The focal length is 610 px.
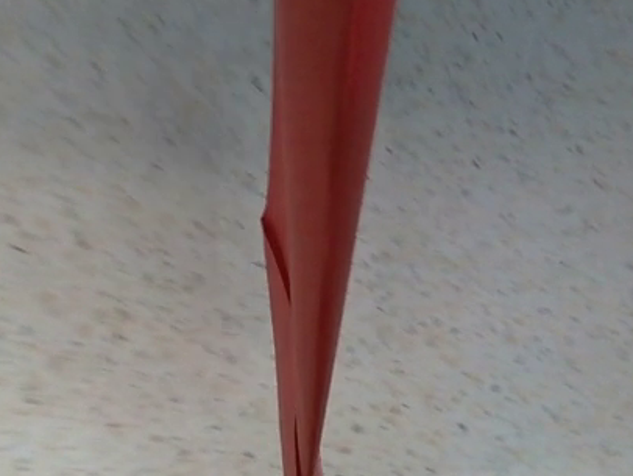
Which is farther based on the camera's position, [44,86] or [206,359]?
[206,359]

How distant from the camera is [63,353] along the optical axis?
0.703ft

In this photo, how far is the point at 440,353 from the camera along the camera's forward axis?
26.3 centimetres

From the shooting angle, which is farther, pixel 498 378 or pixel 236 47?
pixel 498 378

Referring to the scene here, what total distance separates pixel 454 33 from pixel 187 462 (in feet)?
0.668

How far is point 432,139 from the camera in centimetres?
25.8

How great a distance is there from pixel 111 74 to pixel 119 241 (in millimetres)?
59

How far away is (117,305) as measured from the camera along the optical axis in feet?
0.722

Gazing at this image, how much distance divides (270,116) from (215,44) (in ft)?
0.106

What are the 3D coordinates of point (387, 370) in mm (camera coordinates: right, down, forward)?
(30, 56, 255)

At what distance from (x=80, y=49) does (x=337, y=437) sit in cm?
17.7

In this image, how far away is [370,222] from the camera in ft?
0.822

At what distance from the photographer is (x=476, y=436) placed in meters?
0.270

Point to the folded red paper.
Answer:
(323,175)

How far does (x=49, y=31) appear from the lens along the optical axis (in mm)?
211

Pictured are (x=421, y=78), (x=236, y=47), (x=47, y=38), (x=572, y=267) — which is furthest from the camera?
(x=572, y=267)

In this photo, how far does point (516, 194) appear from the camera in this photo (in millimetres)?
272

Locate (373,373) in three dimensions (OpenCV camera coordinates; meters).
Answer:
(0.024, 0.057, 0.253)
